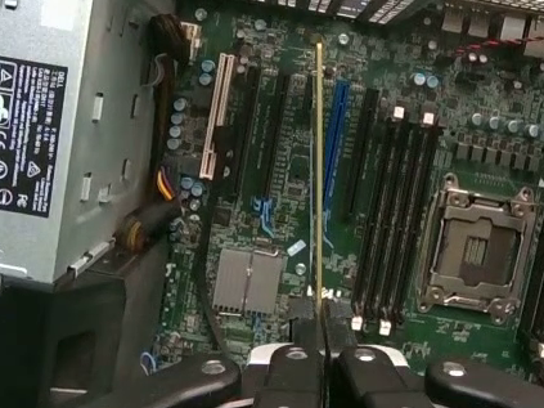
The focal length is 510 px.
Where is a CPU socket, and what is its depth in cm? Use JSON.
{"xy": [480, 234], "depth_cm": 36.3}
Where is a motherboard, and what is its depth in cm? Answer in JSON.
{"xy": [473, 151], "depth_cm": 35.5}
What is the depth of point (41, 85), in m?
0.212
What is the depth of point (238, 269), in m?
0.358
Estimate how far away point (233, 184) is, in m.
0.352
